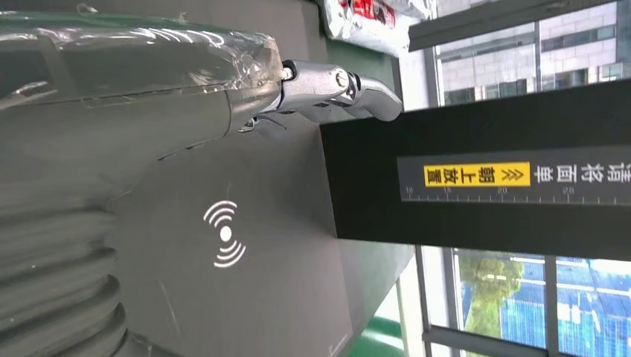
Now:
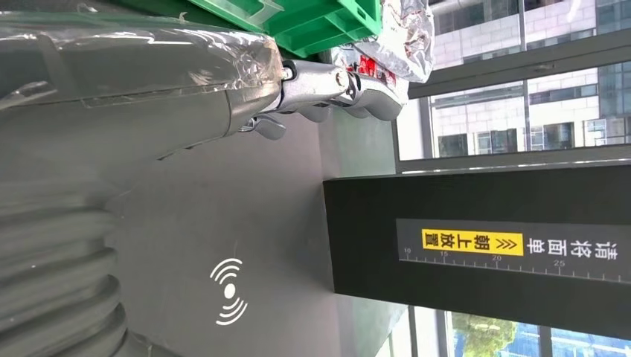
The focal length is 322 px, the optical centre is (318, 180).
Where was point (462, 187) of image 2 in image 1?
[465, 117]
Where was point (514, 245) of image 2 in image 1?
[521, 175]
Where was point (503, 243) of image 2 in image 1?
[509, 174]
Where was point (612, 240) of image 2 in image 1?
[626, 161]
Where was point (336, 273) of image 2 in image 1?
[338, 218]
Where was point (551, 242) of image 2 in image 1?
[560, 168]
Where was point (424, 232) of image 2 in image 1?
[426, 169]
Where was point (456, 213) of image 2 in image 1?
[459, 147]
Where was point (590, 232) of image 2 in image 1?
[603, 154]
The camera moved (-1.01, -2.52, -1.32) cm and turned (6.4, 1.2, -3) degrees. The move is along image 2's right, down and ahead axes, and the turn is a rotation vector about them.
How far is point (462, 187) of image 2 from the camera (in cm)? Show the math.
Match in image 1: (465, 117)
Lens distortion: small
Without the rotation = (465, 117) rotated by (-6.4, -1.2, 3) degrees = (457, 161)
Shift in y = 161 - 187 = -26 px
Pixels from centre = 161 - 180 = -19 px
Depth = (focal length * move down - pixels from centre * move ahead) / shift = (322 * (-2.52) - (-19) * (-1.32)) / (-26) = (-811.44 - 25.08) / (-26) = -836.52 / (-26) = 32.2 cm
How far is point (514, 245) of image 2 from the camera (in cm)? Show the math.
Match in image 1: (521, 175)
Lens distortion: small
Without the rotation = (521, 175) rotated by (-6.4, -1.2, 3) degrees = (512, 221)
Shift in y = 221 - 245 = -24 px
Pixels from centre = 221 - 180 = 41 px
Depth = (focal length * move down - pixels from centre * move ahead) / shift = (322 * (-2.52) - 41 * (-1.32)) / (-24) = (-811.44 - (-54.12)) / (-24) = -757.32 / (-24) = 31.6 cm
